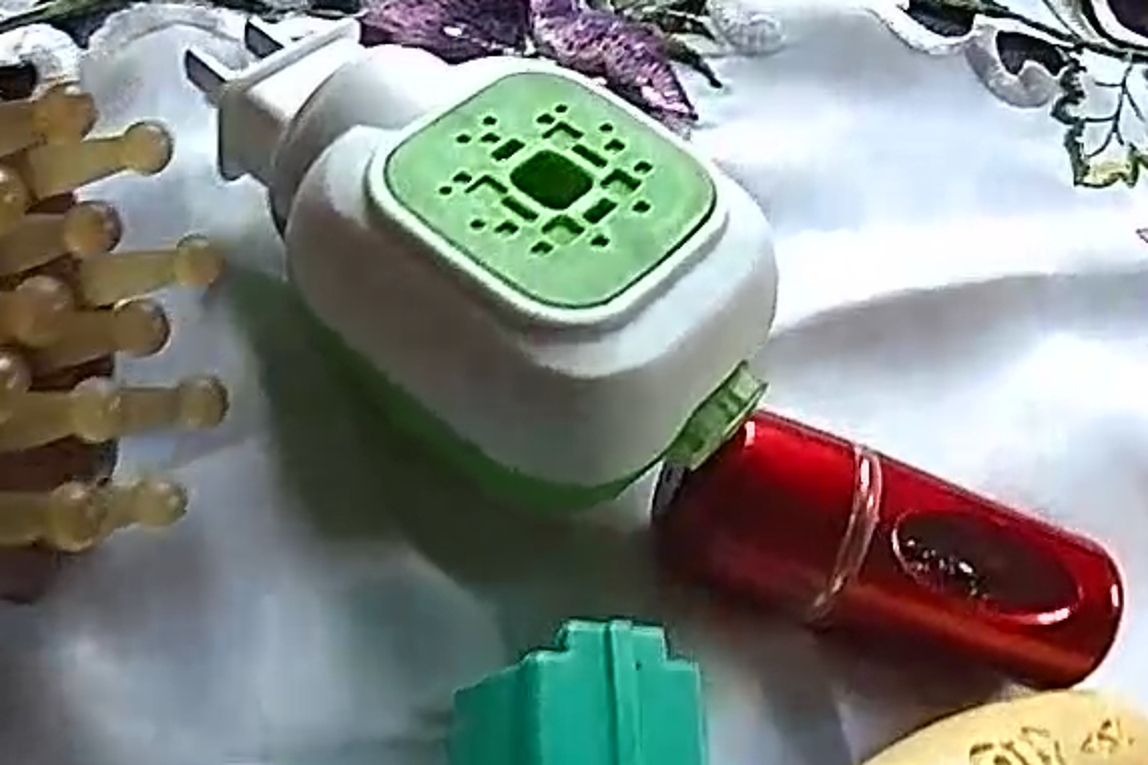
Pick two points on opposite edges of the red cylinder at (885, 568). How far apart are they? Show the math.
True size ≈ 2.5 cm
Opposite edges: (858, 639), (923, 473)
Size in pixels = √((923 − 858)² + (639 − 473)²) = 178 px
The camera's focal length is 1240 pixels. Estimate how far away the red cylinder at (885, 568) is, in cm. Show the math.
Depth = focal length × true size ÷ size in pixels = 1240 × 2.5 ÷ 178 = 17.4 cm
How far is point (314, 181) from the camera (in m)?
0.15
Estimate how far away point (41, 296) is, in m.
0.12
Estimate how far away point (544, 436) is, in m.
0.14
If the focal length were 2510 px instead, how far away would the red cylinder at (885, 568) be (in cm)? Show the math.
Depth = focal length × true size ÷ size in pixels = 2510 × 2.5 ÷ 178 = 35.3 cm
